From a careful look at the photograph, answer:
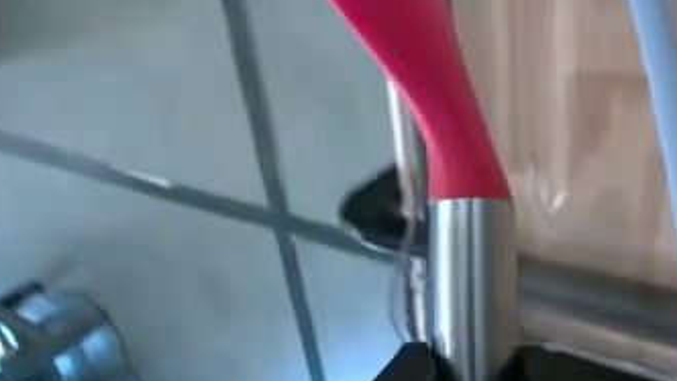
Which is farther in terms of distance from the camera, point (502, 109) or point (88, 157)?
point (88, 157)

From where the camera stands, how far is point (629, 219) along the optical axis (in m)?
0.296

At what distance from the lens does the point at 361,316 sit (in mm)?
1851

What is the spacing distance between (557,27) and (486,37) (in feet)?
0.118

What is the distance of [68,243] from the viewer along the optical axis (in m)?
2.879

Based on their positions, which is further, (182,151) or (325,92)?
(182,151)

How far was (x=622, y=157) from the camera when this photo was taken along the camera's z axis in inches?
11.30

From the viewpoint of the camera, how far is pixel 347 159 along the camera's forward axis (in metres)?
1.649

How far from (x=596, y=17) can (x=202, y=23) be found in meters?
1.625

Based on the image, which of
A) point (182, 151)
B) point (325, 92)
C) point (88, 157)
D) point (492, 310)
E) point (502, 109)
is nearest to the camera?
point (492, 310)

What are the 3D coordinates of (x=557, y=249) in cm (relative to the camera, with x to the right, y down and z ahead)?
(11.3, 3.0, 32.9)

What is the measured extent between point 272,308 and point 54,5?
1.161 m

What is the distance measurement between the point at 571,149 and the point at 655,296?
0.082 metres

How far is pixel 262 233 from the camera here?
6.504ft

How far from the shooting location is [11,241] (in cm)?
322.9

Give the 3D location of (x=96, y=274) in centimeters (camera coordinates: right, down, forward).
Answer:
(-99.1, 35.4, 284.1)

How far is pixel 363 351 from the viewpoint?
191.2 centimetres

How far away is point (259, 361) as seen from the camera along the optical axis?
7.569 feet

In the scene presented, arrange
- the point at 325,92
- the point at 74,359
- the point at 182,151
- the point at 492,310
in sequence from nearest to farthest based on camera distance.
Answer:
1. the point at 492,310
2. the point at 325,92
3. the point at 182,151
4. the point at 74,359

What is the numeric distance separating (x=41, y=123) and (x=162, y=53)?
87.3 centimetres

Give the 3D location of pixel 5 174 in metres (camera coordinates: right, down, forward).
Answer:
(-1.375, -0.057, 2.934)

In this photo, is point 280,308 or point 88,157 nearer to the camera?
point 280,308

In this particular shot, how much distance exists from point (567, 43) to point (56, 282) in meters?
3.211
